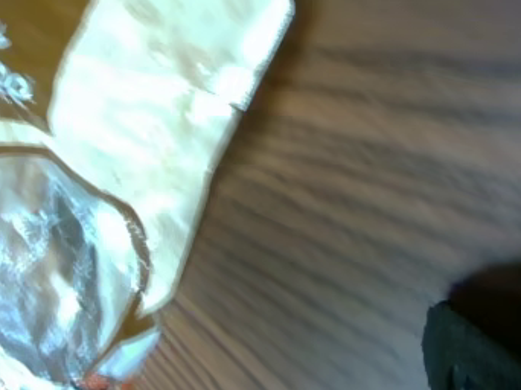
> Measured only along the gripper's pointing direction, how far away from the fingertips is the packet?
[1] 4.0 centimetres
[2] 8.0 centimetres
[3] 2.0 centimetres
[1]
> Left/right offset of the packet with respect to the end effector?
left: 1.6 centimetres
